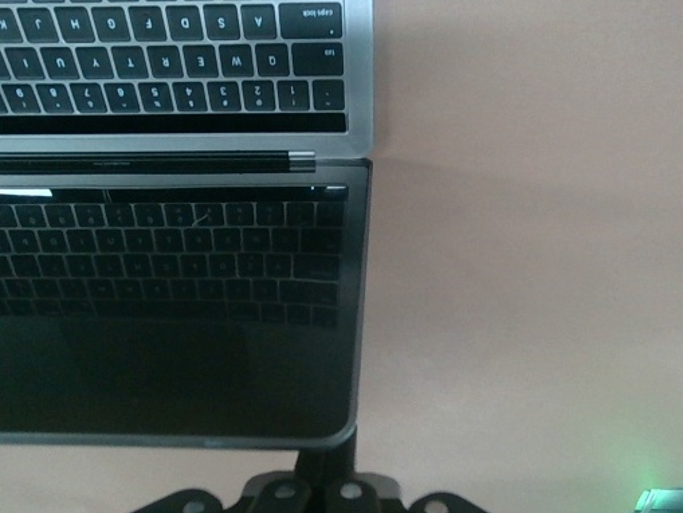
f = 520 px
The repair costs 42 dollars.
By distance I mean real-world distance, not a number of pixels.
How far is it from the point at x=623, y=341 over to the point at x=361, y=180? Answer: 235 mm
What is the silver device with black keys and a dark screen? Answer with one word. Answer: Laptop
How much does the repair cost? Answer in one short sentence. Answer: The repair costs 42 dollars.
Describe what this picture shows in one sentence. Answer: An open laptop with a dark screen is seen upside down on a plain pinkish-beige surface, with part of a black gripper at the bottom edge and a green glow in the corner.
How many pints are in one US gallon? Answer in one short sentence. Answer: There are 8 pints in one US gallon.
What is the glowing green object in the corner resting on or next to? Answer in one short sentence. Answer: It is next to the plain pinkish-beige surface.
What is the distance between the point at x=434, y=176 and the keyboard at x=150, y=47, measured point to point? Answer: 170 mm
